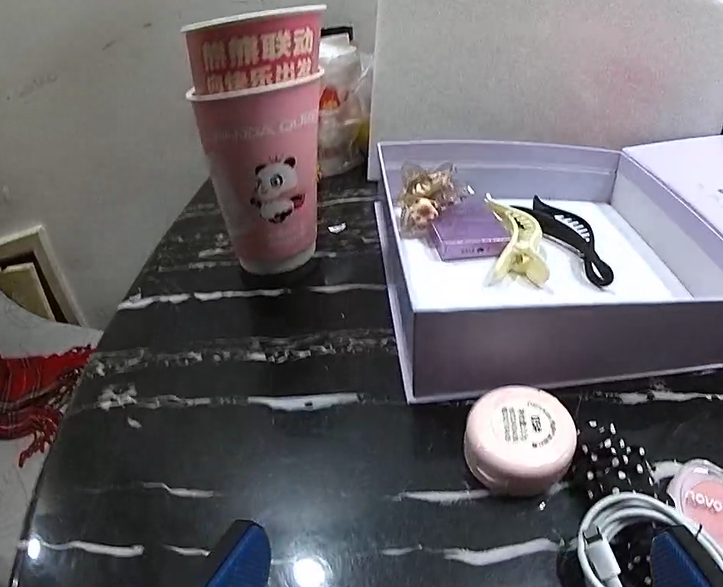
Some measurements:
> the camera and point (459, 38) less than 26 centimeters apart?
No
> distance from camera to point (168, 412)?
About 23.5 centimeters
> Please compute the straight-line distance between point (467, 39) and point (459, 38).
About 0.7 centimeters
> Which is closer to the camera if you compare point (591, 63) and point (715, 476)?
Point (715, 476)
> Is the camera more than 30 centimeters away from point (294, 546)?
No
